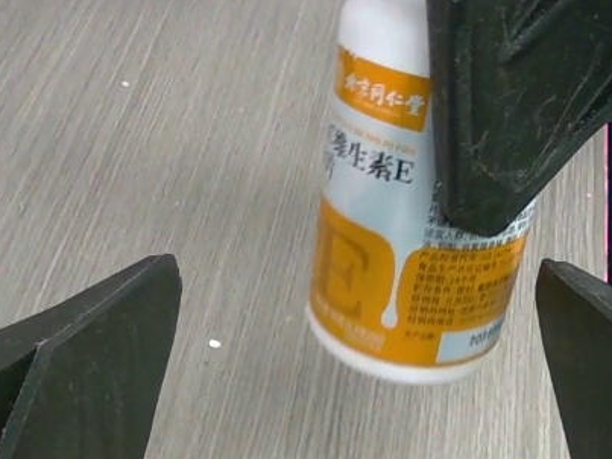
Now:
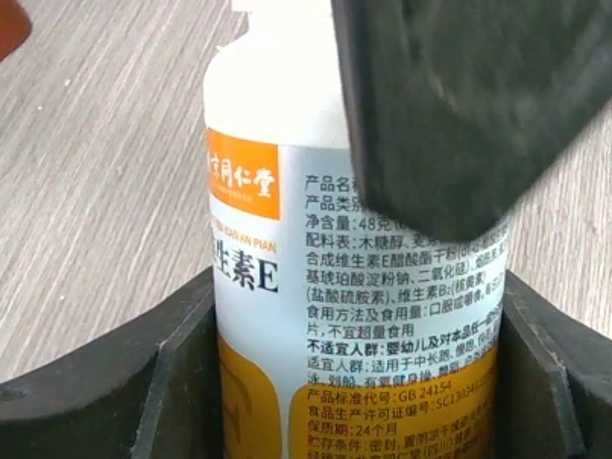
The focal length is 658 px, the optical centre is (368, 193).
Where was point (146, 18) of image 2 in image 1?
[48, 51]
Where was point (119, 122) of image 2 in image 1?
[20, 156]
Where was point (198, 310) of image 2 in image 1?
on the gripper
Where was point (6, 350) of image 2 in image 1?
out of view
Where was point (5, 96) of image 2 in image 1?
out of view
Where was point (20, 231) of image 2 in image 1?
out of view
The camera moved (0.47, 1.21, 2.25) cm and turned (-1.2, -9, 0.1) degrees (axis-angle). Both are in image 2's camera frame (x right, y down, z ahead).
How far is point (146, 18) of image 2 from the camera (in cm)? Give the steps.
Same point in image 1: (48, 51)
Lens distortion: small
Corrected for the turn = (48, 51) rotated by (1.2, 9, -0.1) degrees = (166, 46)
Disparity in y = 46 - 18 = 28 px
Pixels from centre = 46 - 193 = -147 px
Depth = (focal length · move down - pixels from centre · move ahead) / disparity = (658 · 1.21 - (-147) · 2.25) / 28 = (796.18 - (-330.75)) / 28 = 1126.93 / 28 = 40.2 cm
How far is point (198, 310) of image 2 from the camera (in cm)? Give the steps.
Same point in image 1: it moves with the camera, so can't triangulate
Depth ≈ 10.9 cm
